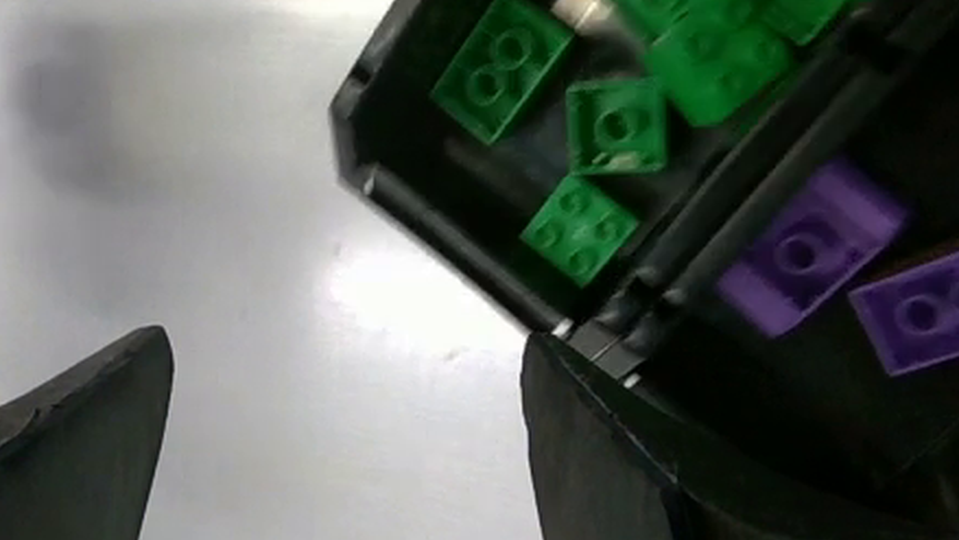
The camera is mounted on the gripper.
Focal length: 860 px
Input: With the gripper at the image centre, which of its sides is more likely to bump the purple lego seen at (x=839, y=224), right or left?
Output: Right.
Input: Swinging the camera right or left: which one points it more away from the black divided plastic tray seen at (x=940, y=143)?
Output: Left.
